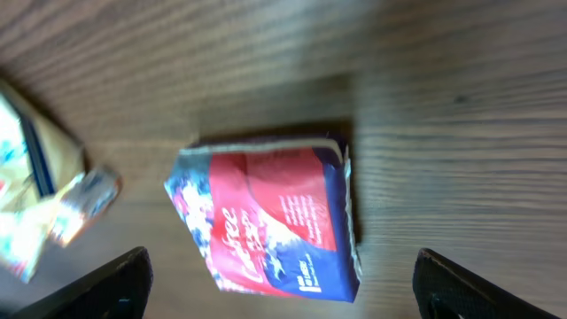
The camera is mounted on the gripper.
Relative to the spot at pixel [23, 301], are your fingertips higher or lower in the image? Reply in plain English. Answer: The fingertips are higher in the image.
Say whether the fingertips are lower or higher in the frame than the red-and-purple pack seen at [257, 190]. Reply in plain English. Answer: The fingertips are lower in the frame.
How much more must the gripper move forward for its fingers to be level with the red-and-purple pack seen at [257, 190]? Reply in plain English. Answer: The forward distance from the fingertips along the gripper's axis to the red-and-purple pack is 7.5 centimetres.
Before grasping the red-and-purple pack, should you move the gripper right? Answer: no
